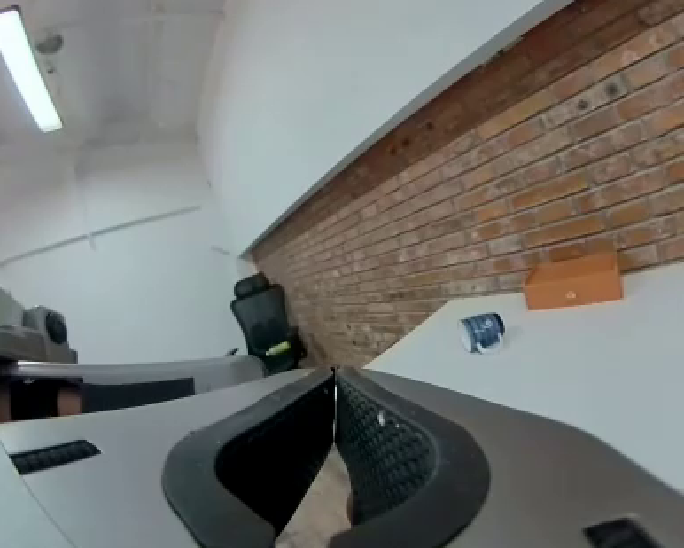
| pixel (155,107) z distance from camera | 214 centimeters |
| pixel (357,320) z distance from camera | 158 centimeters |
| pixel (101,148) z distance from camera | 224 centimeters |
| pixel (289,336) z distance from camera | 222 centimeters |
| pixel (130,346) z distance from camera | 224 centimeters |
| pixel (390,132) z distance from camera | 93 centimeters |
